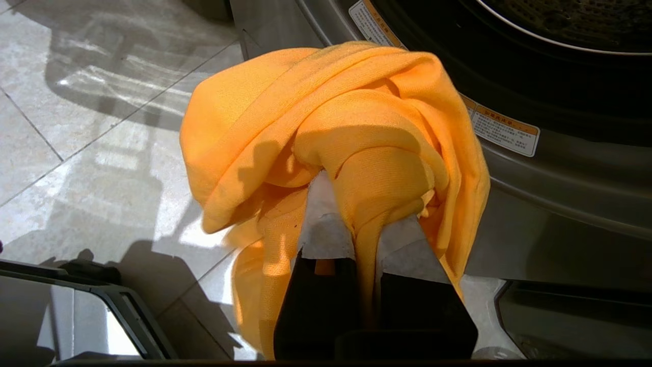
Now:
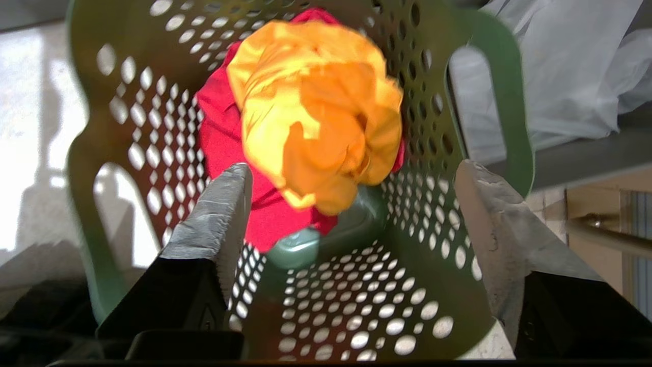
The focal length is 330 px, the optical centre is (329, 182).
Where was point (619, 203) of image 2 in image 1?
out of view
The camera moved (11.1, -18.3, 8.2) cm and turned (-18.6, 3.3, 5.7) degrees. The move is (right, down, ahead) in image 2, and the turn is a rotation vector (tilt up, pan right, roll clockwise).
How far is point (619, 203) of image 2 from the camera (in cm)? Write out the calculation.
Same point in image 1: out of view, so can't triangulate
Depth by eye ~ 50.9 cm
